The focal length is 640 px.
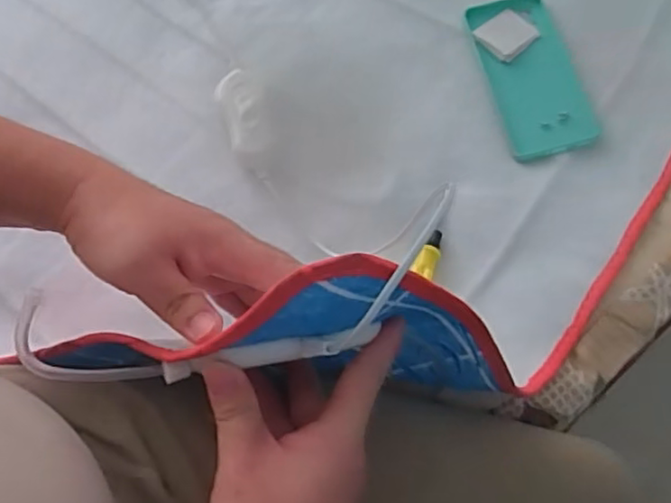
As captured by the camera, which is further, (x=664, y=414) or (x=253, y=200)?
(x=664, y=414)

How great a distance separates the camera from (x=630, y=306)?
0.467m

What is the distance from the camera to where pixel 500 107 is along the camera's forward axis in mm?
553

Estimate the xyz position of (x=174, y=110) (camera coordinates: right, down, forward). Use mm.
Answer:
(-142, -125, 556)

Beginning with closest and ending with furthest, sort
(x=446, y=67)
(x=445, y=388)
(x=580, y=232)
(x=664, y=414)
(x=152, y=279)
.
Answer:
(x=152, y=279), (x=445, y=388), (x=580, y=232), (x=446, y=67), (x=664, y=414)

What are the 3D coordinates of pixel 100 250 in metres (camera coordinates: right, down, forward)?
(-0.117, -0.001, 0.315)

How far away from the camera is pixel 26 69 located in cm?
57.7

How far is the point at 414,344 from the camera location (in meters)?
0.399

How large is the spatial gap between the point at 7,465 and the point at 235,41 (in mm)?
439

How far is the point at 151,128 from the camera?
0.549 meters

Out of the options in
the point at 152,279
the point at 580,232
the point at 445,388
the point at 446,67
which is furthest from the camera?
the point at 446,67

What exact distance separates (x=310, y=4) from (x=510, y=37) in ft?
0.624

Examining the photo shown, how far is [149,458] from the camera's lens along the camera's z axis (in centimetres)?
34.4

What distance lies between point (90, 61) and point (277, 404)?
1.231ft

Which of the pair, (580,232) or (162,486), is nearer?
(162,486)

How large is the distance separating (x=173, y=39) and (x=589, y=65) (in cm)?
38.2

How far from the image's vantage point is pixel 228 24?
594mm

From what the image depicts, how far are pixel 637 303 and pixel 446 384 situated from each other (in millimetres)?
158

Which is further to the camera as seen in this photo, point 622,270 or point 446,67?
point 446,67

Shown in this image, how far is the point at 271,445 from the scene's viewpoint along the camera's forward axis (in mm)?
301

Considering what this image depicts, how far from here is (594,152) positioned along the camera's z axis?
527 millimetres

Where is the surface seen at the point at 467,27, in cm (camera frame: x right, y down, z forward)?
(12.2, -20.7, 58.2)

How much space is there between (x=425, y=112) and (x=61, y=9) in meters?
0.359
